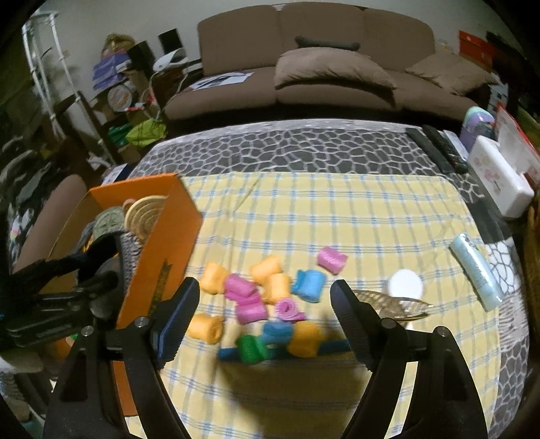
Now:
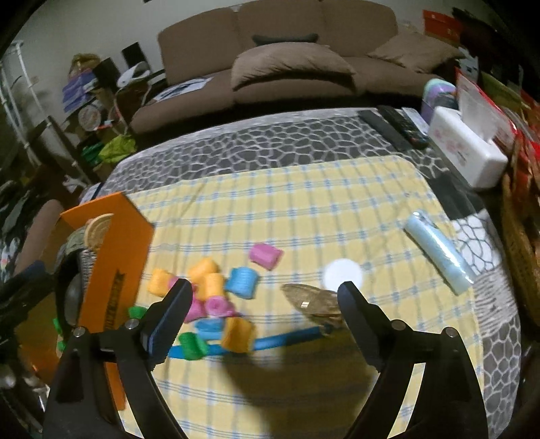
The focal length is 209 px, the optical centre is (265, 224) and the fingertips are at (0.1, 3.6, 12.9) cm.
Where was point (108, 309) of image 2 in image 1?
[152, 303]
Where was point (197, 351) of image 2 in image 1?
[256, 355]
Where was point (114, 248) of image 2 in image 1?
[164, 235]
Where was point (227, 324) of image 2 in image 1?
[295, 328]
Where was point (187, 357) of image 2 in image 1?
[243, 361]
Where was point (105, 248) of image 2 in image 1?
[155, 234]
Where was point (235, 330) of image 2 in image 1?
[303, 334]
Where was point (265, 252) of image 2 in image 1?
[333, 257]
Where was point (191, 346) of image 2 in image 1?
[249, 350]
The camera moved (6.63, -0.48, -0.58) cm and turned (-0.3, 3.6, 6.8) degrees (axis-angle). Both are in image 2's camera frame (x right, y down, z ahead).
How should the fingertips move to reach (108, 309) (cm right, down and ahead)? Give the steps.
Same point in image 1: (152, 303)
Lens distortion: too large to triangulate
Estimated depth ~ 17.7 cm
Right of the camera ~ -18.2 cm
Down from the camera ~ 9.9 cm
Offset = (right, down, depth) - fingertips = (-18.2, 9.9, 17.7) - (0.1, 3.6, 12.9) = (-18.3, 6.3, 4.8) cm
Is that point where the fingertips would close? no
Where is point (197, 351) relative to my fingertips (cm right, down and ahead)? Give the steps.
Same point in image 1: (256, 355)
Lens distortion: too large to triangulate
Estimated depth ~ 17.6 cm
Right of the camera ~ -6.9 cm
Down from the camera ~ 13.0 cm
Offset = (right, down, depth) - fingertips = (-6.9, 13.0, 17.6) - (0.1, 3.6, 12.9) = (-7.0, 9.4, 4.7) cm
Is that point where the fingertips would close? no
